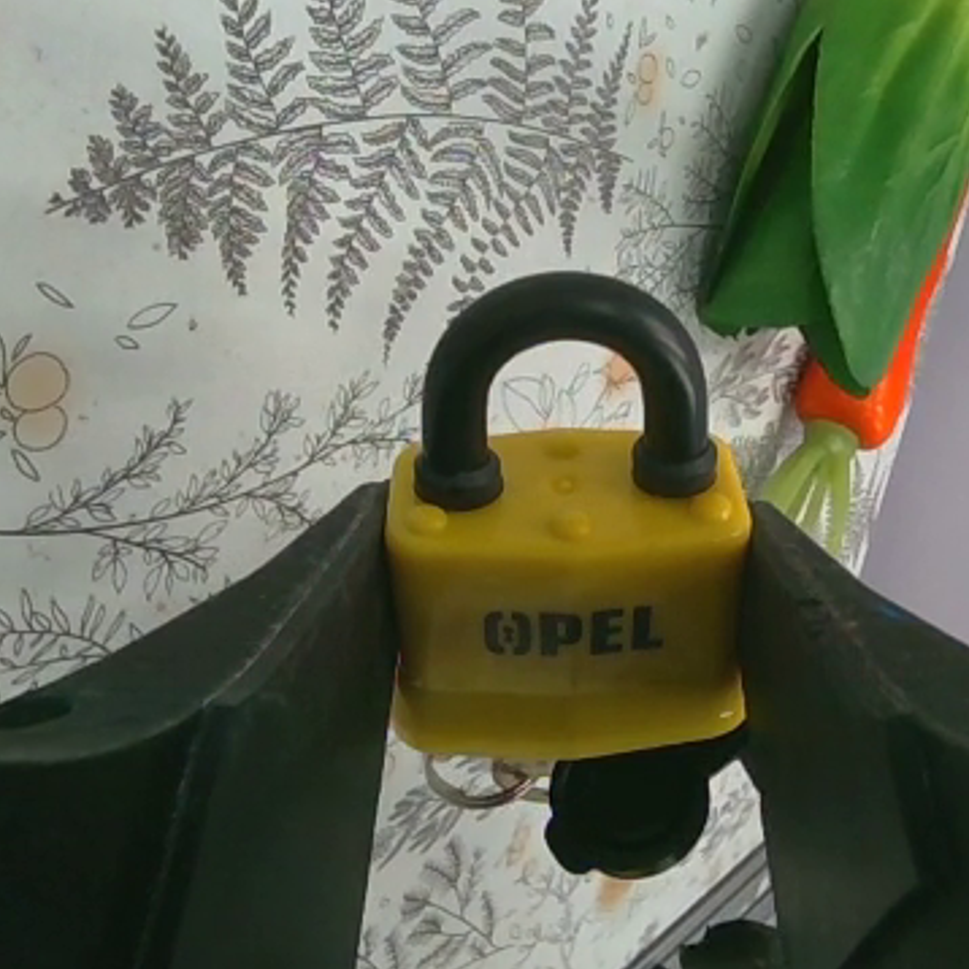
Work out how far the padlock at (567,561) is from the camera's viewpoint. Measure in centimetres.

12.1 centimetres

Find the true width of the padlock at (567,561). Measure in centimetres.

4.2 centimetres

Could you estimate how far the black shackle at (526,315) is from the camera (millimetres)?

114 millimetres

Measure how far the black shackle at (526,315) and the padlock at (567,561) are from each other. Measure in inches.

1.1 inches

